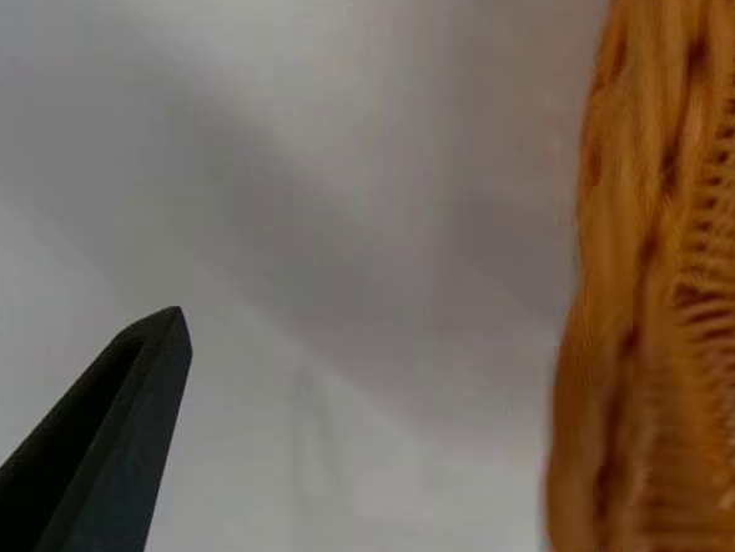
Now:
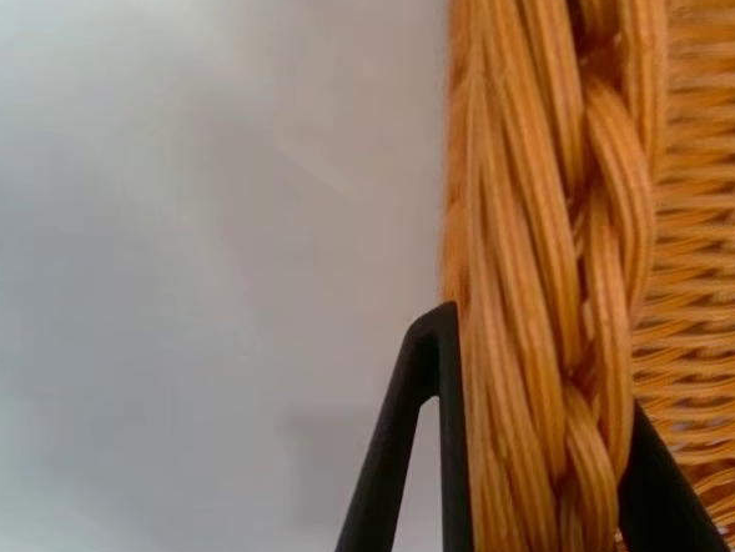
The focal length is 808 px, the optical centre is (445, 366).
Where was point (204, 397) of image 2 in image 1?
[465, 97]
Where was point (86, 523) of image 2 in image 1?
[359, 197]
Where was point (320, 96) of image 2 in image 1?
out of view
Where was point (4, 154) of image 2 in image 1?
out of view
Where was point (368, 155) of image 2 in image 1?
out of view
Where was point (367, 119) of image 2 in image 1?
out of view
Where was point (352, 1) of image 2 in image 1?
out of view
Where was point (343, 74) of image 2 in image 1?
out of view
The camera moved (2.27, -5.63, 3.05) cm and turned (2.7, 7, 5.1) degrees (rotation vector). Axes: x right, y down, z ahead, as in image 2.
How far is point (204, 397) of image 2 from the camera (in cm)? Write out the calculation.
Same point in image 1: (465, 97)
Lens distortion: small
Without the rotation = (465, 97) rotated by (-2.7, -7, -5.1) degrees = (344, 141)
Shift in y = 141 - 397 = -256 px
Pixels from centre = 141 - 366 = -225 px
Depth = (focal length * move down - pixels from centre * move ahead) / shift = (808 * (-5.63) - (-225) * 3.05) / (-256) = (-4549.04 - (-686.25)) / (-256) = -3862.79 / (-256) = 15.1 cm
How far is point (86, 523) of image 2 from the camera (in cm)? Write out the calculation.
Same point in image 1: (359, 197)
Lens distortion: small
Without the rotation = (359, 197) rotated by (-2.7, -7, -5.1) degrees = (245, 246)
Shift in y = 246 - 523 = -277 px
Pixels from centre = 246 - 366 = -120 px
Depth = (focal length * move down - pixels from centre * move ahead) / shift = (808 * (-5.63) - (-120) * 3.05) / (-277) = (-4549.04 - (-366)) / (-277) = -4183.04 / (-277) = 15.1 cm
